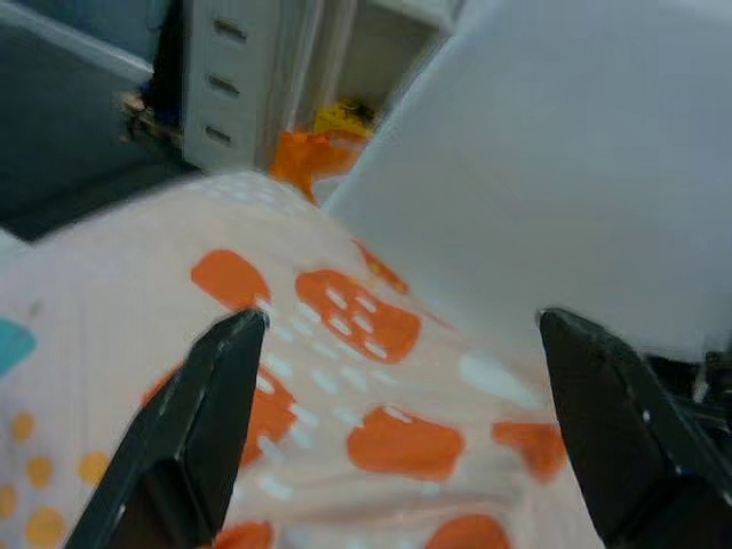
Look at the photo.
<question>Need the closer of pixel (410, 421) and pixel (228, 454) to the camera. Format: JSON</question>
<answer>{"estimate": "pixel (228, 454)"}</answer>
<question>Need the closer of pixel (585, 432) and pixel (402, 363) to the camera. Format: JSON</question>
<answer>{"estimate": "pixel (585, 432)"}</answer>
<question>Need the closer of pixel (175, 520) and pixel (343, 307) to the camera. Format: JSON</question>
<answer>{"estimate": "pixel (175, 520)"}</answer>
